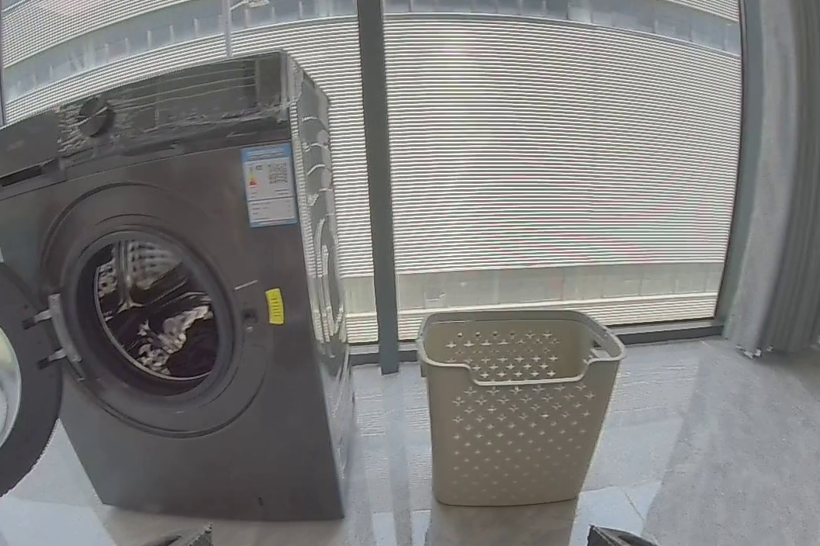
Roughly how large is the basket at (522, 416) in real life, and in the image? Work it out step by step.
Actual span ≈ 41.8 cm
Edges: (519, 309), (526, 503)
Span in the image = √((526 - 519)² + (503 - 309)²) = 194 px
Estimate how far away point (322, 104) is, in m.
0.712
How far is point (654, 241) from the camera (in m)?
1.352
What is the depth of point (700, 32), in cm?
102.5
